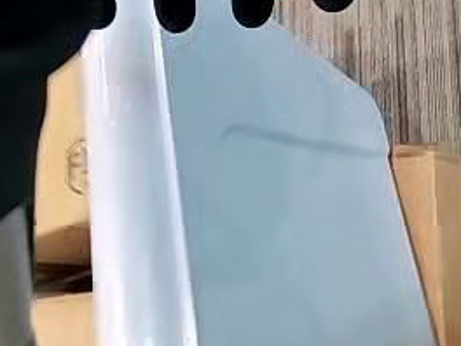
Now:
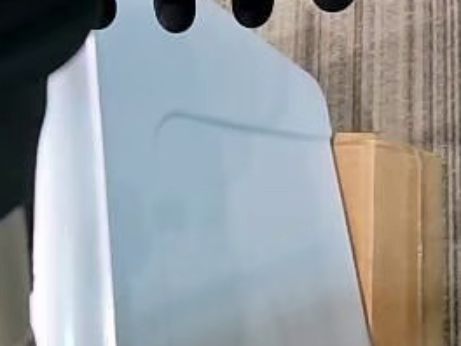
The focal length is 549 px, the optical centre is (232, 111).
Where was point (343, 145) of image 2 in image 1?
[401, 158]
